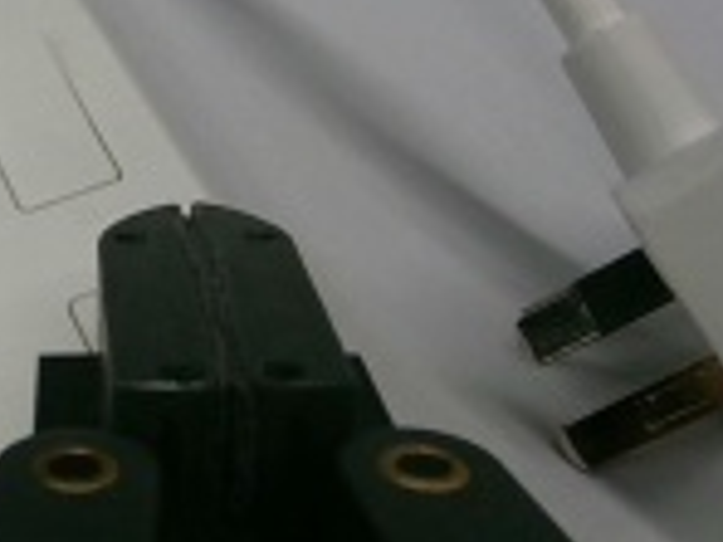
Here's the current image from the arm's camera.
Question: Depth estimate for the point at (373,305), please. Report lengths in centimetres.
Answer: Roughly 15.4 centimetres.

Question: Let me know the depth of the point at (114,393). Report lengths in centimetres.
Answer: Around 7.5 centimetres.

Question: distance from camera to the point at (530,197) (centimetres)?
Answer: 17.0 centimetres.

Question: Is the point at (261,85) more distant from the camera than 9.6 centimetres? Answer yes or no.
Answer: yes

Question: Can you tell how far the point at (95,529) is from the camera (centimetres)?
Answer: Depth: 6.4 centimetres.

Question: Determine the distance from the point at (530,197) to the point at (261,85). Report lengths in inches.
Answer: I get 1.8 inches.

